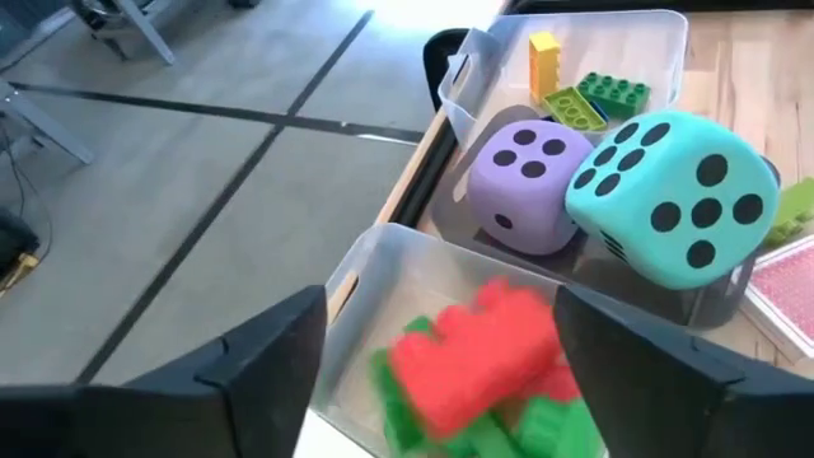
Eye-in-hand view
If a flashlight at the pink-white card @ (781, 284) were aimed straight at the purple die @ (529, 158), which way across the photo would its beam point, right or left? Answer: left
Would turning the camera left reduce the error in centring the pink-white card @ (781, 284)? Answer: no
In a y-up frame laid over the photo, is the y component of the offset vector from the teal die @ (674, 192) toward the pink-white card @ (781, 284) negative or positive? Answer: negative
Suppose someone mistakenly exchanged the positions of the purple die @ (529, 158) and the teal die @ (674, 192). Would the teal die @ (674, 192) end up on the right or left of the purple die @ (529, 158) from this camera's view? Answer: left
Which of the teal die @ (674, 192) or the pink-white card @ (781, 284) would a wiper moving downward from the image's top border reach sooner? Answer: the teal die
